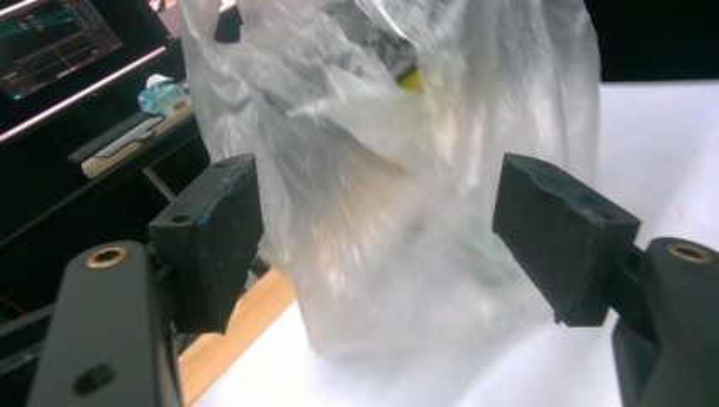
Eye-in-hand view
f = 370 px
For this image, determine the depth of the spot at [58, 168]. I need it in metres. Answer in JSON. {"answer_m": 1.39}
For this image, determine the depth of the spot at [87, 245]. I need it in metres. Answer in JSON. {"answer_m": 1.45}
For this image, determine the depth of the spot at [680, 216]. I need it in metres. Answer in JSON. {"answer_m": 0.29}
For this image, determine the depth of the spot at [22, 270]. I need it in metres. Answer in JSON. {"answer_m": 1.41}
